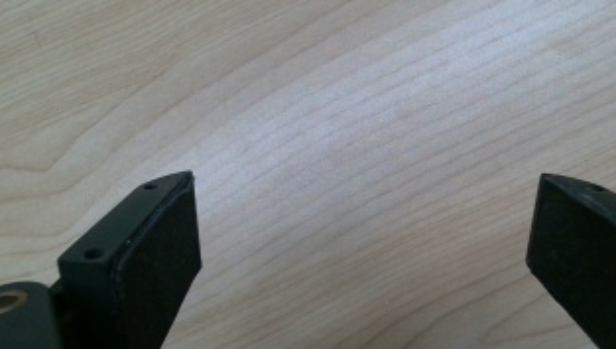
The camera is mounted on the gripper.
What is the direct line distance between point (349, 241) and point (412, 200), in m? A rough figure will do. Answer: Roughly 0.03 meters in a straight line.
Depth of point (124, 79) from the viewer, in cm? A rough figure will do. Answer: Looks like 21 centimeters.
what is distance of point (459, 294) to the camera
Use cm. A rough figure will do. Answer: Close to 17 centimeters.
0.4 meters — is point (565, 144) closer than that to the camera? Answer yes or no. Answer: yes
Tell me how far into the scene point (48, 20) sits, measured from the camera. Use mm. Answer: It's 217 millimeters away.
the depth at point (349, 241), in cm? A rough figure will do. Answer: Roughly 18 centimeters.
